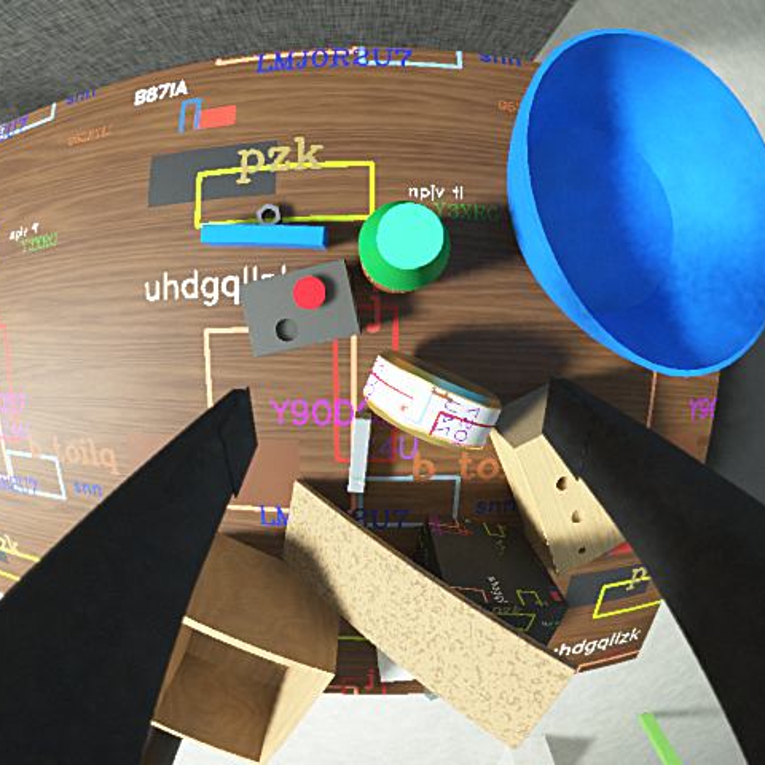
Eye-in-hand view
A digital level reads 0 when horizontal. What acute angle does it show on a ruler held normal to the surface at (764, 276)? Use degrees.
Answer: 8
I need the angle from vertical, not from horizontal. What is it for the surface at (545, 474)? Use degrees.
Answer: 90
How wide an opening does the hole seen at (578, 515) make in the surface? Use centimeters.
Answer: 1.1
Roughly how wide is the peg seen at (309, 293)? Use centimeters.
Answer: 2.0
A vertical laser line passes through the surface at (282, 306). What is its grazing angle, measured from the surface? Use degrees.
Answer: 90
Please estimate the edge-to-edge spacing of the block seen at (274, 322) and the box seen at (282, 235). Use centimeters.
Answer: 1.3
